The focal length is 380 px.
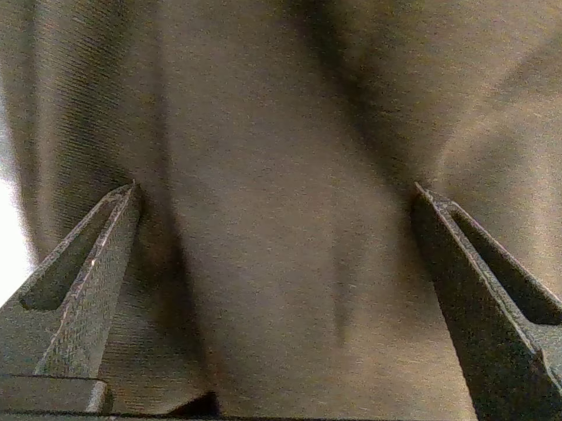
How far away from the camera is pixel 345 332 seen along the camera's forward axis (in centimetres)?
14.0

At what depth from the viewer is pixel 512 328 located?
8.0 centimetres

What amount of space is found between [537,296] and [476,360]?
0.02m

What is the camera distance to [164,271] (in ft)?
0.41

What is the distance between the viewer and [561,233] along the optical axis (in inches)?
5.32

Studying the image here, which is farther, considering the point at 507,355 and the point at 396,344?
the point at 396,344

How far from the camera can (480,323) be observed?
9.1 centimetres

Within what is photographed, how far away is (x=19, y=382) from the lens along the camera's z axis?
0.186 ft

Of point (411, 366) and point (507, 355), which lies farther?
point (411, 366)

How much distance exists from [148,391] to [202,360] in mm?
21

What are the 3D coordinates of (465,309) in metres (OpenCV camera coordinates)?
(0.045, 0.024, 0.097)

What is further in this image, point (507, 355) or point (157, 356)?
point (157, 356)

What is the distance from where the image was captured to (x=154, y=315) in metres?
0.12

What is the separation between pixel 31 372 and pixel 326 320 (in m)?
0.10

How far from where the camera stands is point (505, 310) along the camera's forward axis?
3.28 inches

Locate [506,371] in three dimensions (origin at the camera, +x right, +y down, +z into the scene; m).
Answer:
(0.046, 0.033, 0.082)

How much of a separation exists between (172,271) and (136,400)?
0.05 meters
